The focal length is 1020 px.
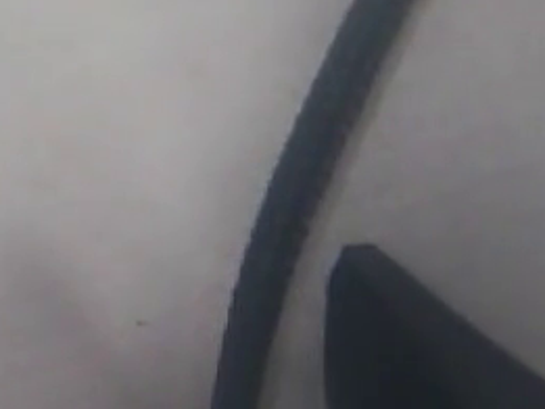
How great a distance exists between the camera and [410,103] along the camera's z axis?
12.6cm

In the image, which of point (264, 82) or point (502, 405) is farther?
point (264, 82)

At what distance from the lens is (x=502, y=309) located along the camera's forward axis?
126 millimetres

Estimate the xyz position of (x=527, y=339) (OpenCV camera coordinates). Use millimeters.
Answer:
(28, 15, 125)

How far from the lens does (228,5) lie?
129 mm

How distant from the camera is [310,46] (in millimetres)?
128

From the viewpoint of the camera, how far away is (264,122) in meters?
0.129

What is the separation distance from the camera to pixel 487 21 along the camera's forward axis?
4.91 inches

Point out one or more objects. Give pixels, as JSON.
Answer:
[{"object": "strand", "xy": [307, 134]}]

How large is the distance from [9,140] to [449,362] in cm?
6.7

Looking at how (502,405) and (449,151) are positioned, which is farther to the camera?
(449,151)

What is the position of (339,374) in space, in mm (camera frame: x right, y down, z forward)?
(7, 18, 119)

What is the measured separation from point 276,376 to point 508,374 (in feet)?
0.140

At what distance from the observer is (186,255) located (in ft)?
0.430

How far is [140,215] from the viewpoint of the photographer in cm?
13.2

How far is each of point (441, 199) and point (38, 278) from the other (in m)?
0.052
